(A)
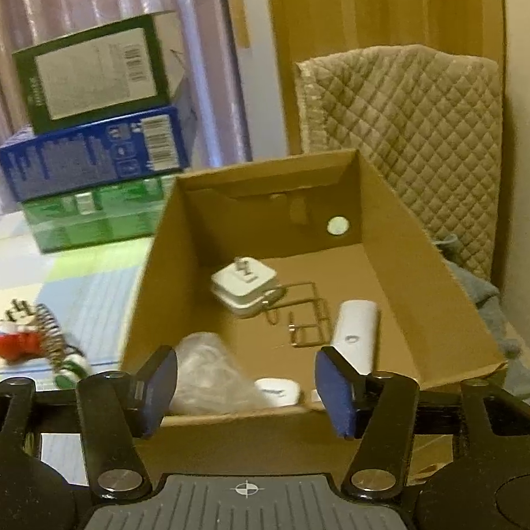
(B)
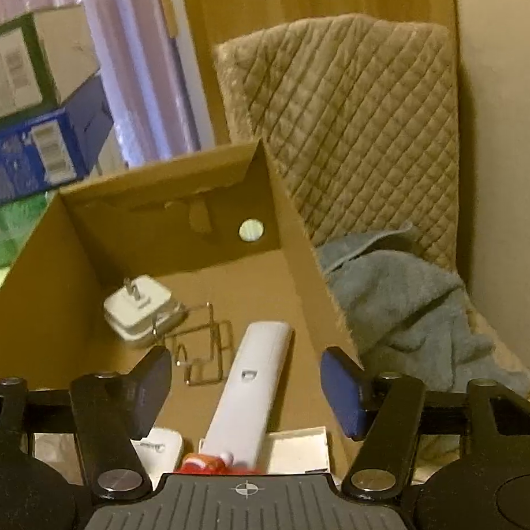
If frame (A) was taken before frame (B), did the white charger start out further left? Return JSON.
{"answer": "no"}
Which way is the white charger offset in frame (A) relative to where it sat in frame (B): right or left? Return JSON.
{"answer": "right"}
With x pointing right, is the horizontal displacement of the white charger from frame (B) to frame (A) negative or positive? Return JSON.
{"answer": "positive"}
